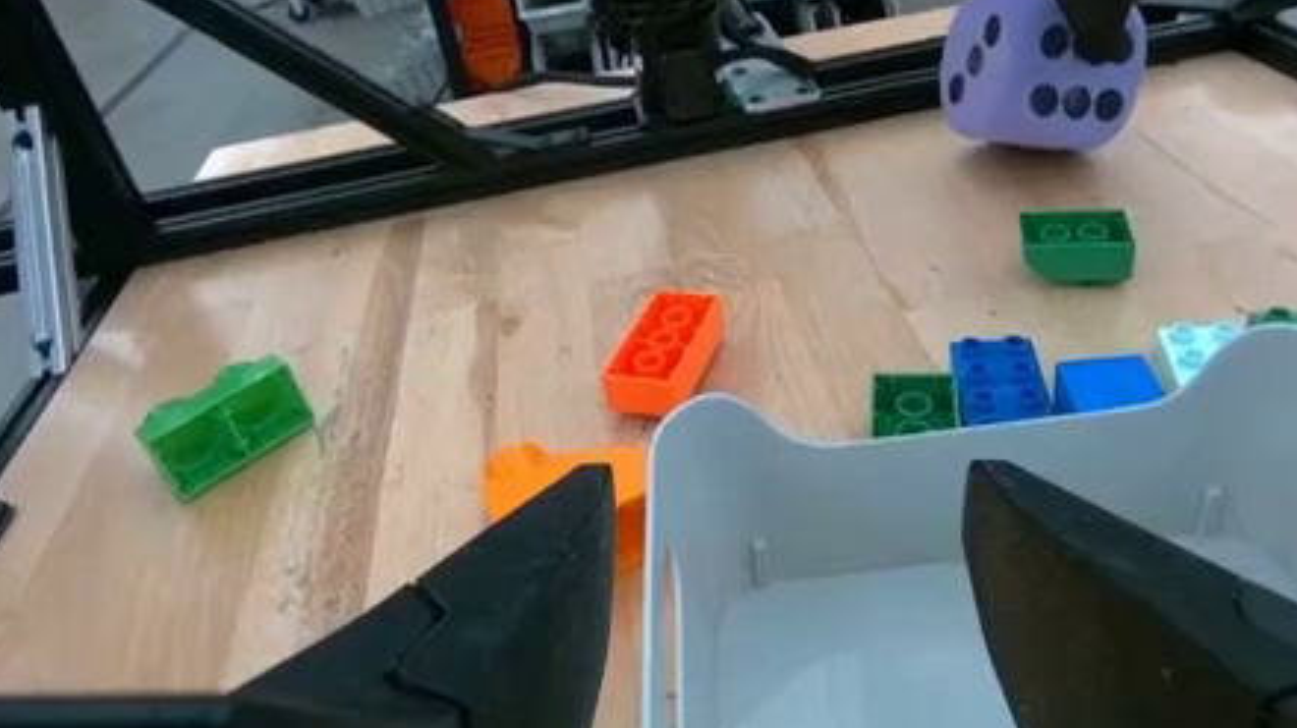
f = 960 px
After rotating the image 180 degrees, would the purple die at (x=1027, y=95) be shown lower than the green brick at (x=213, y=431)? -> Yes
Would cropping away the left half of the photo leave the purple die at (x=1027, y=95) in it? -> Yes
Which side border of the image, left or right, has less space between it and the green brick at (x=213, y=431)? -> Left
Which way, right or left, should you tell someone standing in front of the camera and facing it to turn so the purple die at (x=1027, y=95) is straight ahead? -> Left
